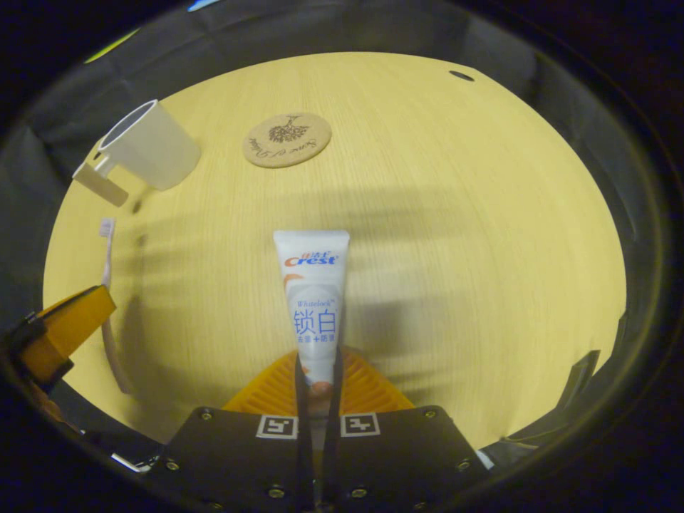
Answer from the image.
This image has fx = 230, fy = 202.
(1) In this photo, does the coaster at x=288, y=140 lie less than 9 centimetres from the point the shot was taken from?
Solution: no
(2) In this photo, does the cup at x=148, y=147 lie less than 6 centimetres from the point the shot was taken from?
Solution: no
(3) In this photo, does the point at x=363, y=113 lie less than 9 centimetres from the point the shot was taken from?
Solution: no
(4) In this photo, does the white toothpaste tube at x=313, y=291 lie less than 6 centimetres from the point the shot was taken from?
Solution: no
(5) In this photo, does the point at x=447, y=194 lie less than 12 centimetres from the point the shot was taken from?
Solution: no
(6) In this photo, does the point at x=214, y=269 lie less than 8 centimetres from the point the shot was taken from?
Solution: no
